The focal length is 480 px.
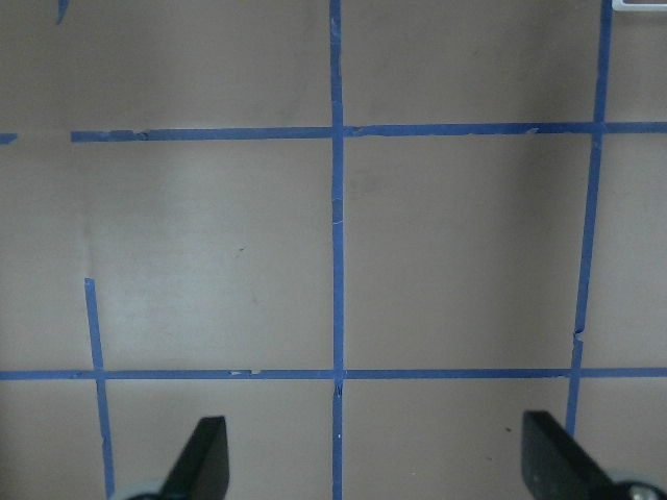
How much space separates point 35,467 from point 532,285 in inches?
21.94

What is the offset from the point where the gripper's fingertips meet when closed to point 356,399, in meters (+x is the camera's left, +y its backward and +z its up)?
(-0.010, -0.340, -0.097)

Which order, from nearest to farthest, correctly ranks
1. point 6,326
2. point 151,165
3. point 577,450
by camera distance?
1. point 577,450
2. point 151,165
3. point 6,326

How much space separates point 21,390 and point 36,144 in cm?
25.6

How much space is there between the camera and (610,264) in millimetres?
467

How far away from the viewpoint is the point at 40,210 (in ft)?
1.54

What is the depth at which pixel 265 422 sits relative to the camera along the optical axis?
0.51m

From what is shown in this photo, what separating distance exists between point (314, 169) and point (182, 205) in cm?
13.1

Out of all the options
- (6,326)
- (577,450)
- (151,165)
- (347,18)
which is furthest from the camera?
(6,326)

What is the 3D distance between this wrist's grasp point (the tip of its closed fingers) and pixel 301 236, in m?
0.32

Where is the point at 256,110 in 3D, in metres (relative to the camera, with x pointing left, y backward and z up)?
(0.073, -0.447, 0.128)

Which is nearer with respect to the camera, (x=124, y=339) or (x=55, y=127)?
(x=55, y=127)

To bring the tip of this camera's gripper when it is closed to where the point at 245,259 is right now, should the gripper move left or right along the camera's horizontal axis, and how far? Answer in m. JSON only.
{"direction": "left", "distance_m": 0.100}

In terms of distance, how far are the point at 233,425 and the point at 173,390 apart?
7.3cm

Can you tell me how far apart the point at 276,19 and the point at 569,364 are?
0.43 m

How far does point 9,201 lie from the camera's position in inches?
18.38

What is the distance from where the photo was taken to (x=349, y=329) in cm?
48.6

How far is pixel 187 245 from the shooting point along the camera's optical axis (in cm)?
47.2

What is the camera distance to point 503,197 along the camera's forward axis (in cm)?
45.7

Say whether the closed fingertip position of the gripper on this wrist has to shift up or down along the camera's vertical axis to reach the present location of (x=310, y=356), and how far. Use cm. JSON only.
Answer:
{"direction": "down", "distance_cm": 5.1}

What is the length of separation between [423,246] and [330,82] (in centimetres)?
17.5

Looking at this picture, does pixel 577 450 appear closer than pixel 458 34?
Yes

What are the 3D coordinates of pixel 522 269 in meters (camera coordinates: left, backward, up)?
(-0.181, -0.470, -0.019)

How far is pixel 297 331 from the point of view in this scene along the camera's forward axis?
1.598 ft

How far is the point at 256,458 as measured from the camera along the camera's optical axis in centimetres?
51.5

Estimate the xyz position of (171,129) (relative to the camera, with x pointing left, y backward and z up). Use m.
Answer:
(0.153, -0.451, 0.112)

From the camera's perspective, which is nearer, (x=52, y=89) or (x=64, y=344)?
(x=52, y=89)
